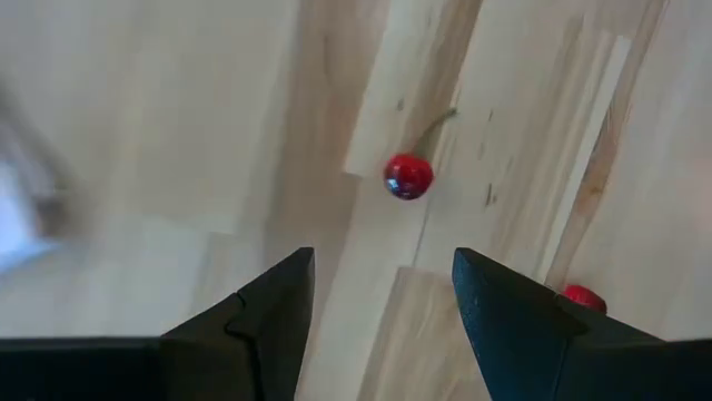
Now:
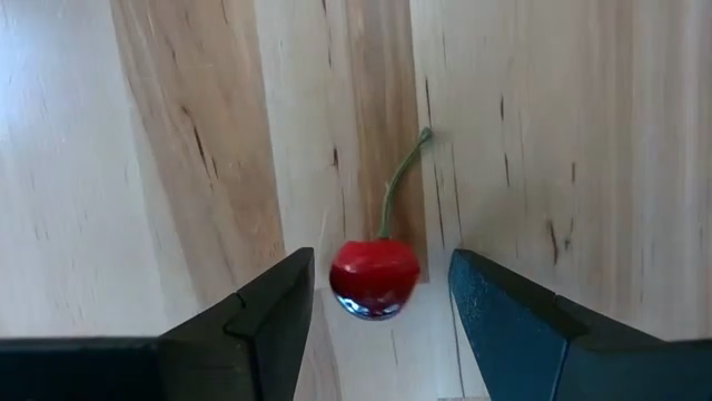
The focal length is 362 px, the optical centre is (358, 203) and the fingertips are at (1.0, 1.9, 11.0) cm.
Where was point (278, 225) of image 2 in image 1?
[355, 131]
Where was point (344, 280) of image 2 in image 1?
[391, 172]
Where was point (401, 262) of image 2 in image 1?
[422, 168]
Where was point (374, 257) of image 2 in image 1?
[410, 162]
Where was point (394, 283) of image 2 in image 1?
[418, 180]
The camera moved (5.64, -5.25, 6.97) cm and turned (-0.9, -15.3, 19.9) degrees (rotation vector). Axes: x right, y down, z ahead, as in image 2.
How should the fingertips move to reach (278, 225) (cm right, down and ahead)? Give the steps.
In image 1: (355, 131)
Lens distortion: small
Corrected for the turn = (355, 131) rotated by (0.9, 15.3, -19.9) degrees = (425, 112)
Shift in x = 425 - 278 = 147 px
Pixels from centre = 425 - 358 = 67 px
Depth = (focal length * move right - pixels from centre * move ahead) / shift = (362 * 5.64 - 67 * 6.97) / 147 = (2041.68 - 466.99) / 147 = 1574.69 / 147 = 10.7 cm
Right of the camera = (x - centre x) * depth / focal length = (278 - 358) * 10.7 / 362 = -2.4 cm
Down from the camera = (y - centre y) * depth / focal length = (225 - 203) * 10.7 / 362 = 0.7 cm
From the fingertips = (right, down, depth) - fingertips = (-2.4, 0.7, 10.7) - (1.0, 1.9, 11.0) = (-3.4, -1.2, -0.3) cm
Would closing now pinch that exact spot? maybe
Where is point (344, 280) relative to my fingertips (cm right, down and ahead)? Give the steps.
In image 1: (391, 172)
Lens distortion: small
Corrected for the turn = (391, 172) rotated by (0.9, 15.3, -19.9) degrees = (477, 137)
Shift in y = 137 - 280 = -143 px
Pixels from centre = 137 - 203 = -66 px
Depth = (focal length * move down - pixels from centre * move ahead) / shift = (362 * (-5.25) - (-66) * 6.97) / (-143) = (-1900.5 - (-460.02)) / (-143) = -1440.48 / (-143) = 10.1 cm
Right of the camera = (x - centre x) * depth / focal length = (344 - 358) * 10.1 / 362 = -0.4 cm
Down from the camera = (y - centre y) * depth / focal length = (280 - 203) * 10.1 / 362 = 2.1 cm
From the fingertips = (right, down, depth) - fingertips = (-0.4, 2.1, 10.1) - (1.0, 1.9, 11.0) = (-1.4, 0.2, -0.9) cm
Would closing now pinch that exact spot? yes
